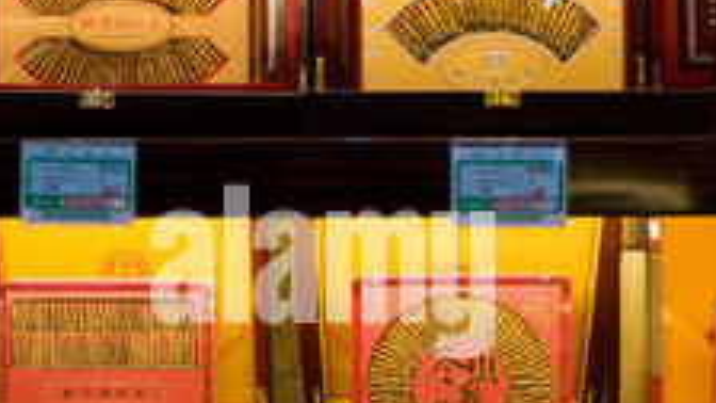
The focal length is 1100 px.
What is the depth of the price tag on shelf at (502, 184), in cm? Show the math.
Edges: (450, 184), (568, 184)
Actual size ≈ 12.7 cm
Size in pixels = 568 - 450 = 118 px
Distance = focal length · actual size / size in pixels = 1100 · 12.7 / 118 = 118.4 cm
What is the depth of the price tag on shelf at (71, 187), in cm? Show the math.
Edges: (19, 182), (136, 182)
Actual size ≈ 12.6 cm
Size in pixels = 136 - 19 = 117 px
Distance = focal length · actual size / size in pixels = 1100 · 12.6 / 117 = 118.5 cm
